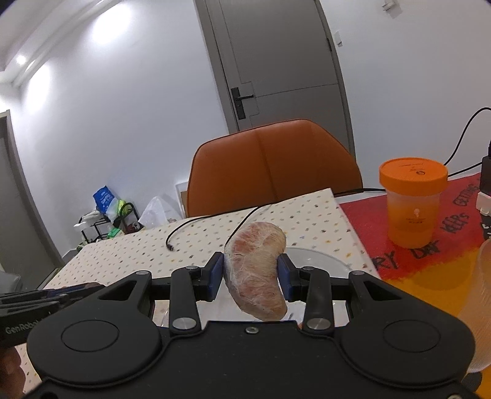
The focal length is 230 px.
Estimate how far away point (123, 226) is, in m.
1.733
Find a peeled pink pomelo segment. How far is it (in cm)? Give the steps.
Position in the image: (253, 251)
Edge pixels: (224, 272), (276, 271)
Apparent size = √((276 − 224)² + (272 − 271)²) = 52 px
Physical size ≈ 2.9 cm
Distance from the camera = focal length × physical size / apparent size = 230 × 2.9 / 52 = 12.8 cm
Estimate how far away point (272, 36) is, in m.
1.297
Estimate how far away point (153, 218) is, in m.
1.634
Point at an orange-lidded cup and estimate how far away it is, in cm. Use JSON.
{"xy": [415, 183], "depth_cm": 21.7}
